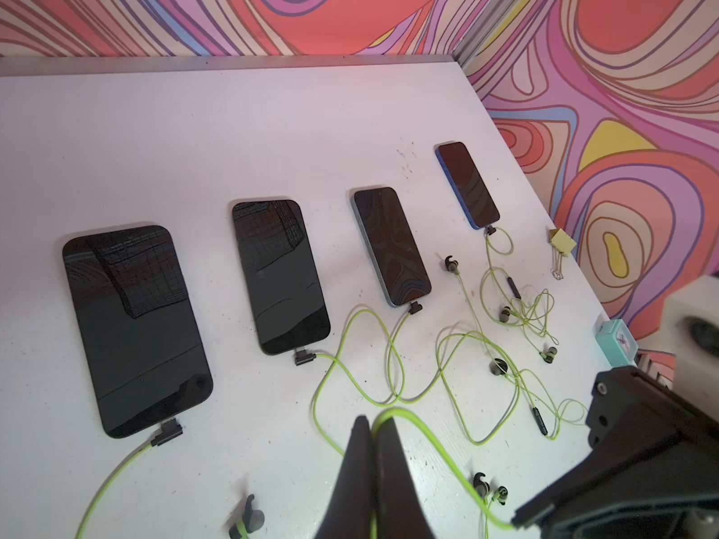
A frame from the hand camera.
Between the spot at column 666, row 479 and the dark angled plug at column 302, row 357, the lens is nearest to the spot at column 666, row 479.
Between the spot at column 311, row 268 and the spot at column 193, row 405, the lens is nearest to the spot at column 193, row 405.
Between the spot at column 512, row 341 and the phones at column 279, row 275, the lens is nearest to the phones at column 279, row 275.
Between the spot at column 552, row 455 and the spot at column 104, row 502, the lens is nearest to the spot at column 104, row 502.
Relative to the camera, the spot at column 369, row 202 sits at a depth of 38.8 cm.
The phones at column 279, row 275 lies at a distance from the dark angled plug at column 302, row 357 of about 8.0 cm.
